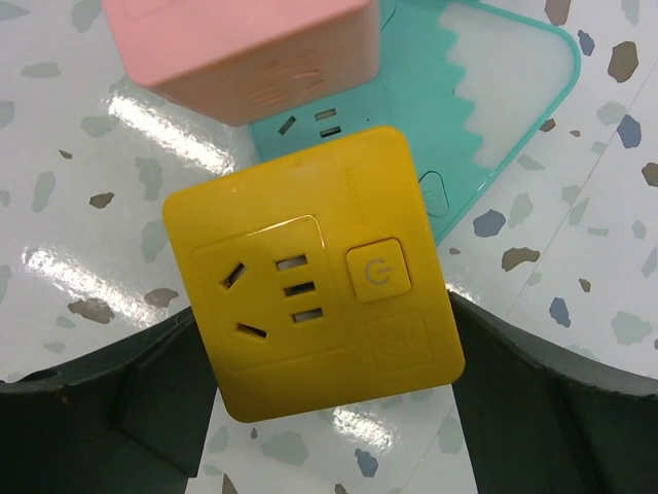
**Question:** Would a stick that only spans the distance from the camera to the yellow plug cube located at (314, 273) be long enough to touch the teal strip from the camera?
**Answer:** no

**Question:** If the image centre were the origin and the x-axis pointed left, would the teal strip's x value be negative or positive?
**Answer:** negative

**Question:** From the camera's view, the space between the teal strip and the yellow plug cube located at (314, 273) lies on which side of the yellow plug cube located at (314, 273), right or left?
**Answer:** right

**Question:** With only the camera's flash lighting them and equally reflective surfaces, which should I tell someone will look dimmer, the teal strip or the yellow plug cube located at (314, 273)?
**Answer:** the teal strip

